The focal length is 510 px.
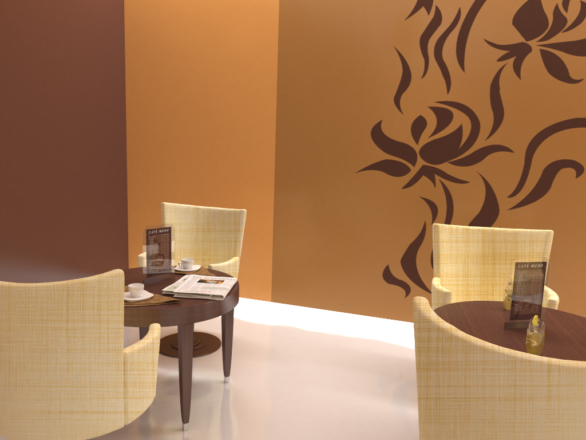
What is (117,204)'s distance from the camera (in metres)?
4.75

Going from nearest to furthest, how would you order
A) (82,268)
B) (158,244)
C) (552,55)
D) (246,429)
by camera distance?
1. (246,429)
2. (158,244)
3. (552,55)
4. (82,268)

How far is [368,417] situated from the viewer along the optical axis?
2826mm

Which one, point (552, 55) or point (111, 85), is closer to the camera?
point (552, 55)

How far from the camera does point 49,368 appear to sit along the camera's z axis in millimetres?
1829

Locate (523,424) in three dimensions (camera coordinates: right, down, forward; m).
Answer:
(0.60, 0.53, 1.32)

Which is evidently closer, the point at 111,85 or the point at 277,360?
the point at 277,360

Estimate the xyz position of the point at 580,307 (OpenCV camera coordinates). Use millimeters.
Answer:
(2068, 628, 3650)

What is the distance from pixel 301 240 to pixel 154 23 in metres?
2.34

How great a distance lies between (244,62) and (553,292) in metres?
2.92

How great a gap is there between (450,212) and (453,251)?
23.9 inches

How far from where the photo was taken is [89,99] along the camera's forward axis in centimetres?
430

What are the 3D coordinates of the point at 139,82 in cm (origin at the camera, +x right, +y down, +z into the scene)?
(-141, -126, 466)

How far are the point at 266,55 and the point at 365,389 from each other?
2.72m

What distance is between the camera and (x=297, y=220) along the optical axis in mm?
4309

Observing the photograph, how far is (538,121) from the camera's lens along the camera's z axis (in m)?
3.58

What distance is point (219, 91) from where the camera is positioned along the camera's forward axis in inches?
173

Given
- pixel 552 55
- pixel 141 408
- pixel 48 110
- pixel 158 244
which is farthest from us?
pixel 48 110

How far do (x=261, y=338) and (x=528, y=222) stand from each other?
2.16 metres

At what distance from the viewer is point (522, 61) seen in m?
3.57

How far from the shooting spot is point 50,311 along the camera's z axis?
1774 mm

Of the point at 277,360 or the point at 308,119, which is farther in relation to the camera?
the point at 308,119

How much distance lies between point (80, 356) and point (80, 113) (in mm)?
2914
